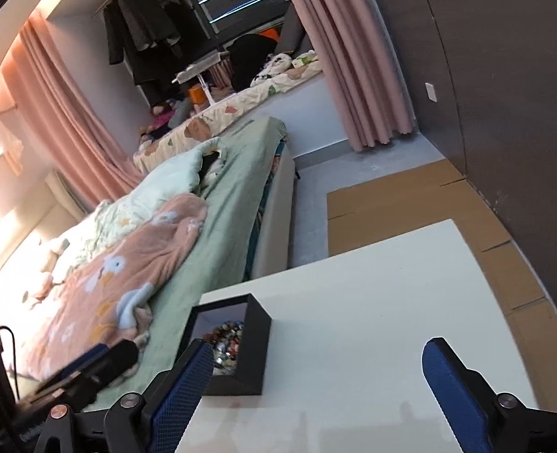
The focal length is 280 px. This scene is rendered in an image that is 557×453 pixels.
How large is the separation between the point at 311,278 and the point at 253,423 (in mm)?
215

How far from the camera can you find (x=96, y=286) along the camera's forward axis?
0.613 metres

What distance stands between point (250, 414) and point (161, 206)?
2.606 ft

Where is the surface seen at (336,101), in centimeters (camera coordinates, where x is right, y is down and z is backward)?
(30.2, -70.8, -146.4)

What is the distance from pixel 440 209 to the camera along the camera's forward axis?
0.989m

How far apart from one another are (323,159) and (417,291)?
63.66 inches

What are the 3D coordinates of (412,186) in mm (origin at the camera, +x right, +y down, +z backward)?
(604, -196, -1189)

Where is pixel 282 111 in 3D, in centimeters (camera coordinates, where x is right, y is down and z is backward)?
(0.8, -71.5, -167.1)

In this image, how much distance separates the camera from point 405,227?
100.6 centimetres

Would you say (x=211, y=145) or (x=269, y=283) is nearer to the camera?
(x=269, y=283)

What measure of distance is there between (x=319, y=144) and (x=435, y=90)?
0.874m

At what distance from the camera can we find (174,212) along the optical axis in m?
0.788

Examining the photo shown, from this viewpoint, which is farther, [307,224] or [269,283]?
[307,224]

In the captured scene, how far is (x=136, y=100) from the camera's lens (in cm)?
221.4

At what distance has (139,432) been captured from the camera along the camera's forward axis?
0.057 metres

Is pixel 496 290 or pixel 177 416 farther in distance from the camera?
pixel 496 290

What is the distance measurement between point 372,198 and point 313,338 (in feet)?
3.451

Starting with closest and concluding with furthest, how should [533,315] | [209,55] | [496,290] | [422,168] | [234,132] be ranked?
1. [533,315]
2. [496,290]
3. [422,168]
4. [234,132]
5. [209,55]

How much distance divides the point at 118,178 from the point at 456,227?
2.174 meters

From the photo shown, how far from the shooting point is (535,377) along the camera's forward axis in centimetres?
38.5

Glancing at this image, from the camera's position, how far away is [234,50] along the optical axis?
1.762 metres

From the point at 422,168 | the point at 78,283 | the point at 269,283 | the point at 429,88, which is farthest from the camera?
the point at 422,168

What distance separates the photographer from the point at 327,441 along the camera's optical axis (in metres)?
0.211
